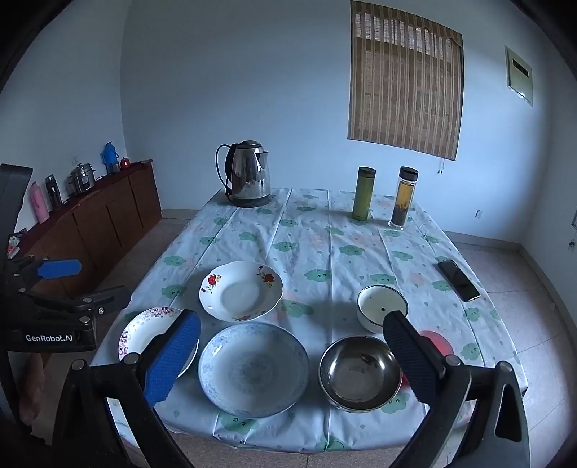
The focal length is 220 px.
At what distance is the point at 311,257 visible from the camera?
1.924ft

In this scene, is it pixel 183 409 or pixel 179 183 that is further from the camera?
pixel 179 183

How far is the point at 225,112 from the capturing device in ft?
5.835

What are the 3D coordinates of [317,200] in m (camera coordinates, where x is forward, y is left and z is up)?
(0.904, -0.110, 0.197)

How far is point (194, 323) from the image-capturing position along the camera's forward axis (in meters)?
0.106

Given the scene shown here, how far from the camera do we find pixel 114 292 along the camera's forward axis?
128 mm

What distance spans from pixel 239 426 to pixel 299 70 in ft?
7.298

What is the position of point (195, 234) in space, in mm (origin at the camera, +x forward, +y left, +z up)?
(675, 311, 44)

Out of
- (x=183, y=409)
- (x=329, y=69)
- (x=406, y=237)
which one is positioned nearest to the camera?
(x=183, y=409)

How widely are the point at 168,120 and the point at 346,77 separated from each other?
1831 millimetres

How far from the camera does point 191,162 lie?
210.4 centimetres

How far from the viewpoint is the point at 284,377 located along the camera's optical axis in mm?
315

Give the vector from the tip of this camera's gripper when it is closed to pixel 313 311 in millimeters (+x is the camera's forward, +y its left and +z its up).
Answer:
(310, -46, -93)

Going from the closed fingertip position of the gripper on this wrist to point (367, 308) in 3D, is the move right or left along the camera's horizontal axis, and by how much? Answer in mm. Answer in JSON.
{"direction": "right", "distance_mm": 163}

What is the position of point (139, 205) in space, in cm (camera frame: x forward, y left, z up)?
(201.9, 168.4, 47.5)

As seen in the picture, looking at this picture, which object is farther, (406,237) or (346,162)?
(346,162)

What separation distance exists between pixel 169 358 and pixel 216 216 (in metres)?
0.745

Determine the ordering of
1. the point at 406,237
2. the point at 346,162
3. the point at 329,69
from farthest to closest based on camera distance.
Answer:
1. the point at 346,162
2. the point at 329,69
3. the point at 406,237

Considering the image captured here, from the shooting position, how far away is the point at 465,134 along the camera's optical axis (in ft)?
4.963

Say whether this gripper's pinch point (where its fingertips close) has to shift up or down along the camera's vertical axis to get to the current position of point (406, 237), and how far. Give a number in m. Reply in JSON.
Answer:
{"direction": "up", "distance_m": 0.071}

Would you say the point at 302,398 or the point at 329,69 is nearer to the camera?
the point at 302,398

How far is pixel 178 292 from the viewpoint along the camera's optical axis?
46.8 cm

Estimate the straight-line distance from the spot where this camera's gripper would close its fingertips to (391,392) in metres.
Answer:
0.251

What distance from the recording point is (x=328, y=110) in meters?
1.687

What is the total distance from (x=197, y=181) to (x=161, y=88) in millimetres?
1210

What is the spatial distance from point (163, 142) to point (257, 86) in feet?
3.960

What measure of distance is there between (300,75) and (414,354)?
213.8 centimetres
